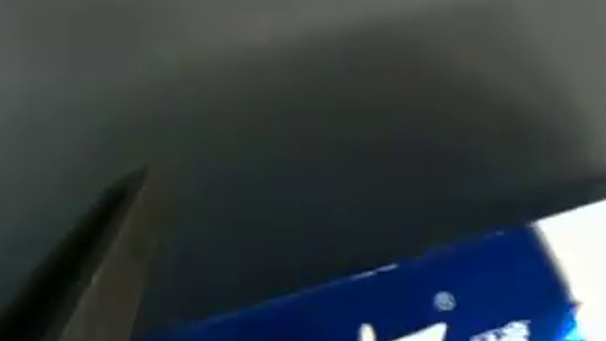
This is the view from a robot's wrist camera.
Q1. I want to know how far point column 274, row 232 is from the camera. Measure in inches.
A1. around 7.5 in

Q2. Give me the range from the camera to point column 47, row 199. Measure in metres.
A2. around 0.187 m

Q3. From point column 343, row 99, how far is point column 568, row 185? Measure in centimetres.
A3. around 8.1 cm

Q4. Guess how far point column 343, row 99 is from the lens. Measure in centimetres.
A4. around 20.5 cm

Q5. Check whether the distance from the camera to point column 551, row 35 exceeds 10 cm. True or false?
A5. true

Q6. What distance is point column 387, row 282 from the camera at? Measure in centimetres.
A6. around 13.4 cm

